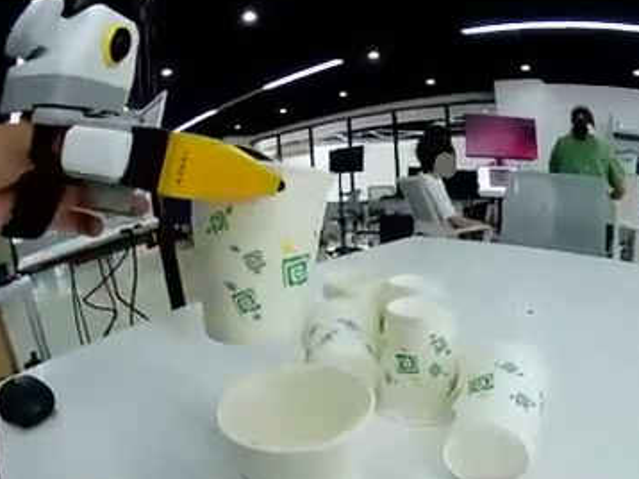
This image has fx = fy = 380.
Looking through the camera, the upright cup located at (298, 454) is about 127 millimetres away.
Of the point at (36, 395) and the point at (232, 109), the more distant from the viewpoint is the point at (232, 109).
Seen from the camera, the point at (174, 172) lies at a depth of 140 millimetres.
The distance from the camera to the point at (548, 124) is 4064 millimetres.
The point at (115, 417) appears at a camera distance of 285 millimetres.
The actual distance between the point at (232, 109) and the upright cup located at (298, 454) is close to 6177 millimetres.
